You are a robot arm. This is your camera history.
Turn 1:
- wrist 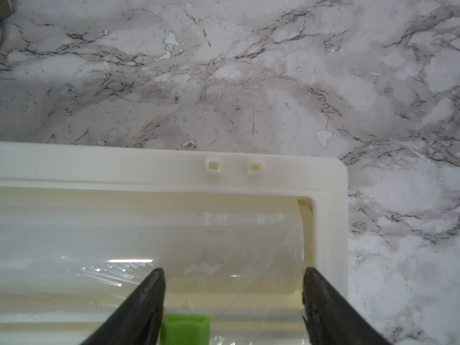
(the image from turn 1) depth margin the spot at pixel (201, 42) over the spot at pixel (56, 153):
86 mm
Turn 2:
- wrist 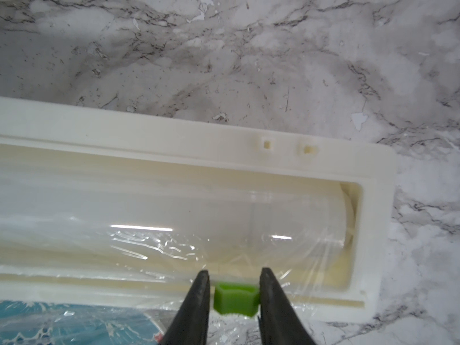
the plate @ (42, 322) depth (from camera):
158 mm
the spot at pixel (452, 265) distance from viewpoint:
194 mm
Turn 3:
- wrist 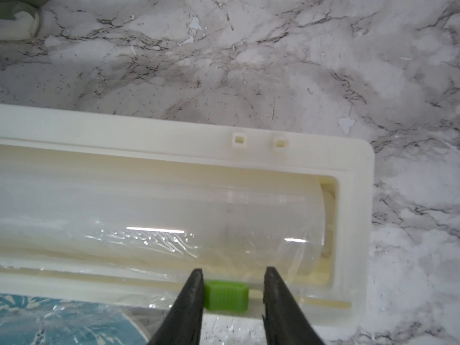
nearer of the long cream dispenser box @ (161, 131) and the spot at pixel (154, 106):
The long cream dispenser box @ (161, 131)
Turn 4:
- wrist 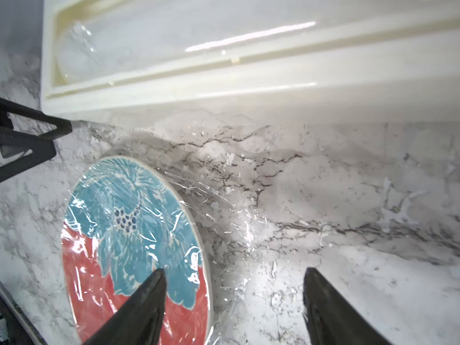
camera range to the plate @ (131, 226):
193 mm
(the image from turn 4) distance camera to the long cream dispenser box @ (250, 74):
78 mm
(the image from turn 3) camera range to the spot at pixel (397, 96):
180 mm
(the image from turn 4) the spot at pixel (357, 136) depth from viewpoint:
127 mm
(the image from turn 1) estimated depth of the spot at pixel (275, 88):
182 mm
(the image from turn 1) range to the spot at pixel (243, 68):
180 mm
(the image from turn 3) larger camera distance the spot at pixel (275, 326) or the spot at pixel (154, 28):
The spot at pixel (154, 28)
